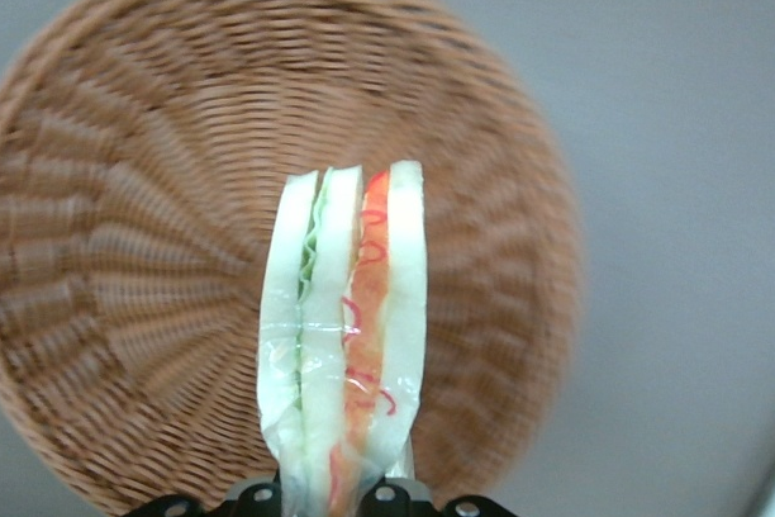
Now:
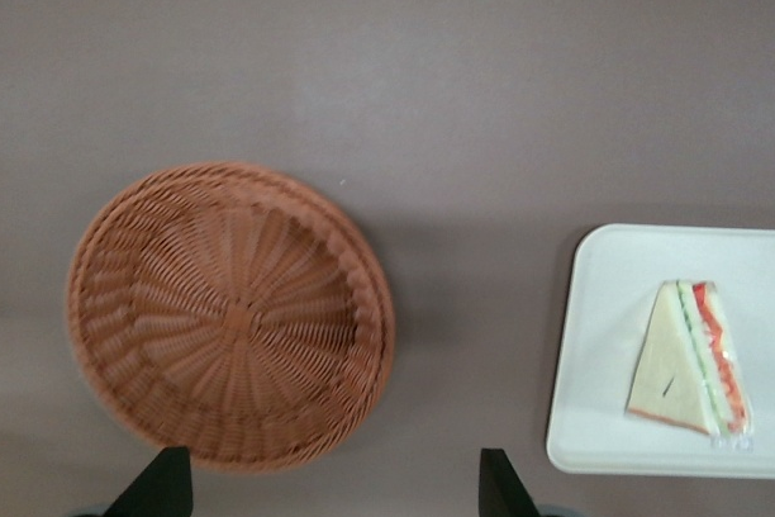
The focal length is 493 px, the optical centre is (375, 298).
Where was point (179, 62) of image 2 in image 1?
out of view
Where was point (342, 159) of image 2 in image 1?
[539, 69]
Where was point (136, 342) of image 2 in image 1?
[82, 266]
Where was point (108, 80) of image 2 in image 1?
out of view
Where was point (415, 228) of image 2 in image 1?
[613, 225]
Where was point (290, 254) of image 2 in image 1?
hidden
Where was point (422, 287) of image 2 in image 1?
[586, 323]
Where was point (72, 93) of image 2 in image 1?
out of view
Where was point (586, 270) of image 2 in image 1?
out of view
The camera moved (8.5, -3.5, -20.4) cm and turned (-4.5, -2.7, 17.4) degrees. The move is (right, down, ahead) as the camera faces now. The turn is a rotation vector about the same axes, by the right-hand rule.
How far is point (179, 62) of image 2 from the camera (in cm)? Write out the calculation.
Match in image 1: out of view, so can't triangulate
Depth by eye ≈ 42.5 cm
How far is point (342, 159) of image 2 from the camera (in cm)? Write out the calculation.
Match in image 1: (539, 69)
Lens distortion: small
Without the rotation = (539, 69) rotated by (4.5, 2.7, -17.4) degrees = (486, -28)
Parallax in y = -28 − 159 = -187 px
Pixels from centre = -28 − 298 = -326 px
Depth = (focal length × move down − pixels from centre × move ahead) ÷ parallax = (493 × (-3.5) − (-326) × (-20.4)) ÷ (-187) = (-1725.5 − 6650.4) ÷ (-187) = -8375.9 ÷ (-187) = 44.8 cm
